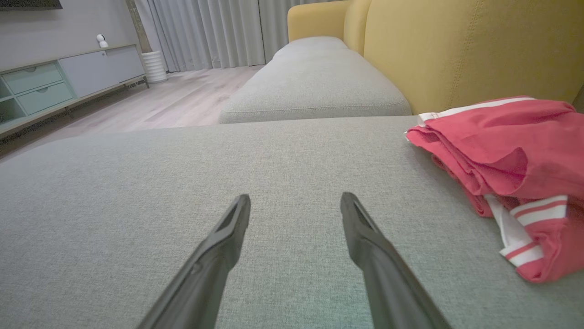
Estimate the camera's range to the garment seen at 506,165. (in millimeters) 160 millimeters, roughly.
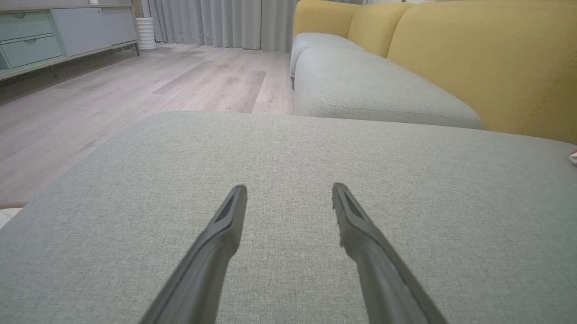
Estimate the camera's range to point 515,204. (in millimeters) 253 millimeters, roughly.
